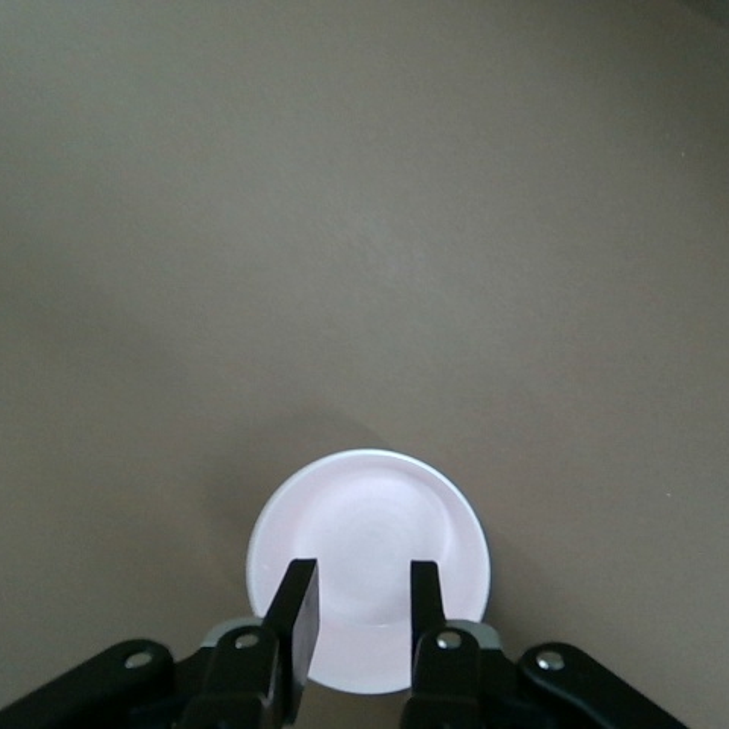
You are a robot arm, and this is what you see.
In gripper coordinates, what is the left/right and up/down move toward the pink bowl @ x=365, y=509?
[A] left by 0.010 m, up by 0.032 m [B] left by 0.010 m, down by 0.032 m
B
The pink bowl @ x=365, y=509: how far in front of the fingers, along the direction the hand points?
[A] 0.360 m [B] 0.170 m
B
